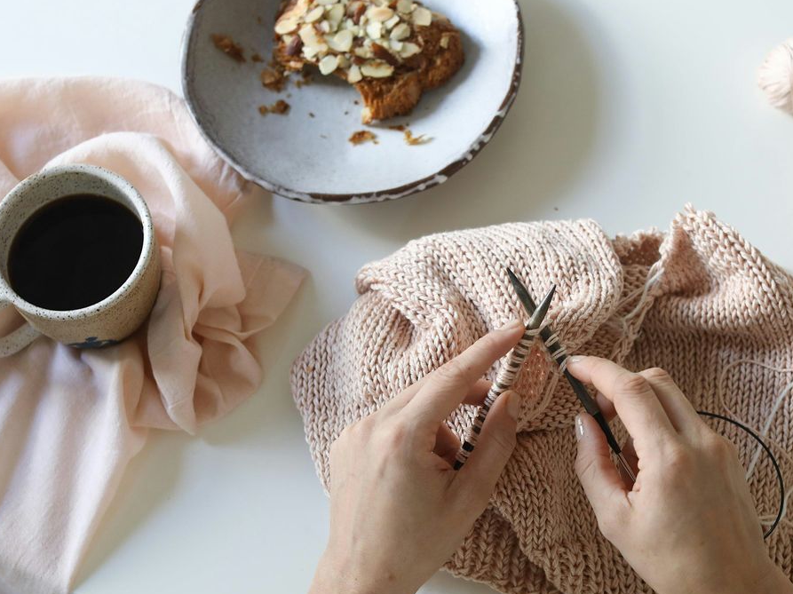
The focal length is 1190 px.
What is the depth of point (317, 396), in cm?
63.6
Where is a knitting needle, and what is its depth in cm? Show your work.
Position in the image: (572, 378)
Opposite edges: (508, 268), (634, 481)
Size in the image = sqrt((634 - 508)^2 + (481 - 268)^2) = 247 px
True size ≈ 11.9 cm
Distance from the camera = focal length * true size / size in the image = 1190 * 11.9 / 247 = 57.3 cm
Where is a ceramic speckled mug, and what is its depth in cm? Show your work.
Position in the image: (78, 320)
Opposite edges: (2, 356), (119, 178)
Size in the image = sqrt((119 - 2)^2 + (356 - 178)^2) = 213 px
True size ≈ 10.7 cm
Distance from the camera = focal length * true size / size in the image = 1190 * 10.7 / 213 = 59.8 cm
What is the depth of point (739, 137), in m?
0.712
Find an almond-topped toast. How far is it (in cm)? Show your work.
Position in the image: (368, 41)
Opposite edges: (281, 11), (458, 68)
Size in the image = sqrt((458 - 281)^2 + (68 - 11)^2) = 186 px
True size ≈ 11.0 cm
Distance from the camera = focal length * true size / size in the image = 1190 * 11.0 / 186 = 70.4 cm
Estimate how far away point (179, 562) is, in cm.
61.6
